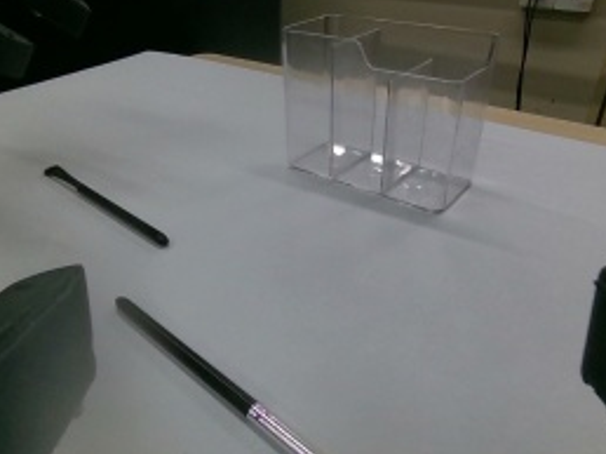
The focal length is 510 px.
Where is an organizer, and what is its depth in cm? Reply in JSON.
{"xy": [386, 78], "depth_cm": 30.3}
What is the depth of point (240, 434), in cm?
19.8
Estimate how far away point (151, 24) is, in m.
1.081
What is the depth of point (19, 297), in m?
0.070
